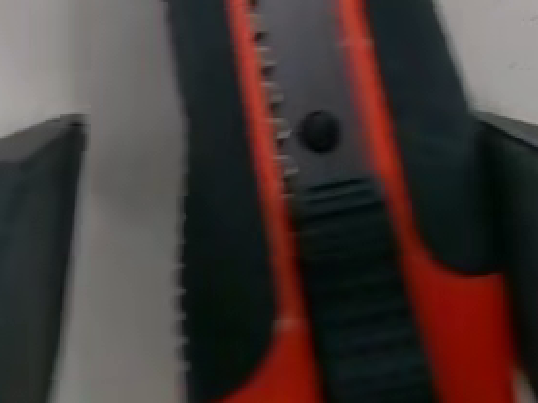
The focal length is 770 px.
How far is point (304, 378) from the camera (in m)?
0.081
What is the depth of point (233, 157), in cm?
8.9
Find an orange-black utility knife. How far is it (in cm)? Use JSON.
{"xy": [345, 303], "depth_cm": 8.3}
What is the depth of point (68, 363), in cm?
9.1
